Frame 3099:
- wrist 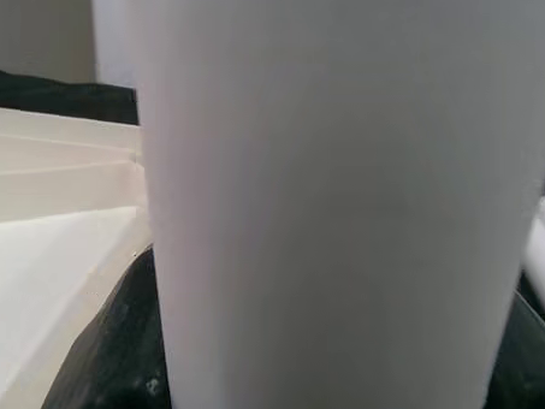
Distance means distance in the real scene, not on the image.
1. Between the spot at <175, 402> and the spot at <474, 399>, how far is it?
Roughly 3.6 cm.
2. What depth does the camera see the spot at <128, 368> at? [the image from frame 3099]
Roughly 5.8 cm.
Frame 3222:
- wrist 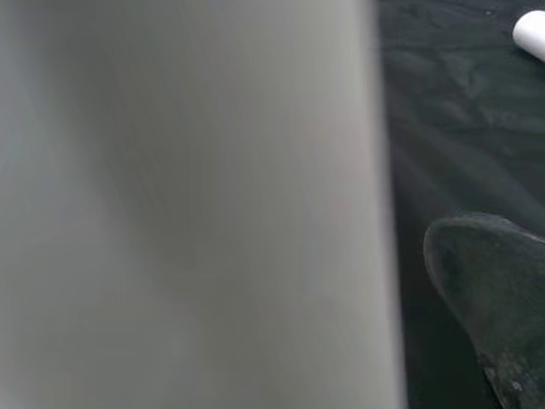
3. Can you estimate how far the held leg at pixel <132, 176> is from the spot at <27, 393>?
Roughly 2.9 cm.
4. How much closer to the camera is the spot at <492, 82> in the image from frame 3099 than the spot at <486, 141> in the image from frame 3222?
29.9 cm.
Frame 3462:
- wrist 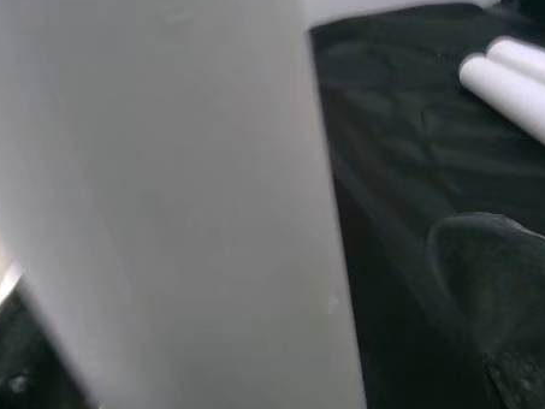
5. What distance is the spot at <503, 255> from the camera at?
Roughly 8.0 cm.
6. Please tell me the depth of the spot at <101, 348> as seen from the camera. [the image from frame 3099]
Roughly 6.0 cm.
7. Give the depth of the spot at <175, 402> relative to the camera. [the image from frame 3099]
Roughly 6.0 cm.
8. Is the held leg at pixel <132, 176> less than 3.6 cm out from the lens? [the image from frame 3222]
Nope.
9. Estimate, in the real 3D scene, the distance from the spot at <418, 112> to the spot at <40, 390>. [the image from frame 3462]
Roughly 39.9 cm.
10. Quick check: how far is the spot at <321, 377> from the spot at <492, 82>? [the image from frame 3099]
Roughly 3.5 cm.
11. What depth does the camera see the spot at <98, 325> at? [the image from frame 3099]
Roughly 6.4 cm.
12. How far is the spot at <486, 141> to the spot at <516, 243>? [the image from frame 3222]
Roughly 29.8 cm.
